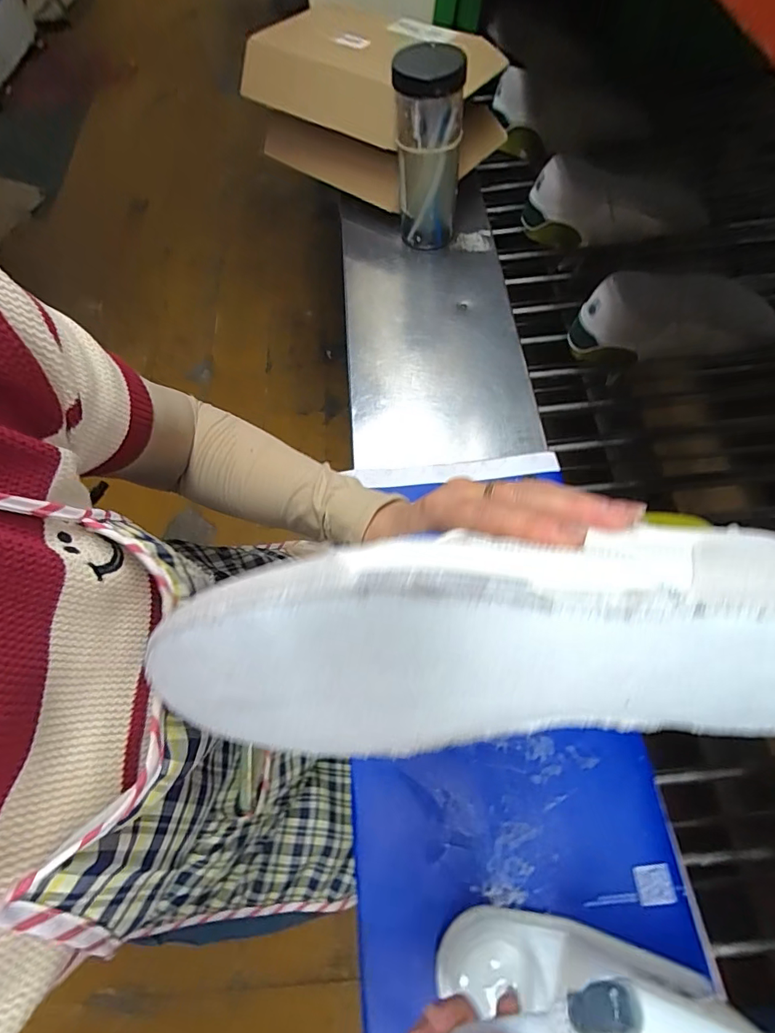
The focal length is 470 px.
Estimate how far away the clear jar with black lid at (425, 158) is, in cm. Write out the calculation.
Edges: (429, 41), (429, 250)
Real span ≈ 28.5 cm
Apparent span = 250 - 41 = 209 px
Depth = focal length · real span / apparent span = 470 · 28.5 / 209 = 64.1 cm
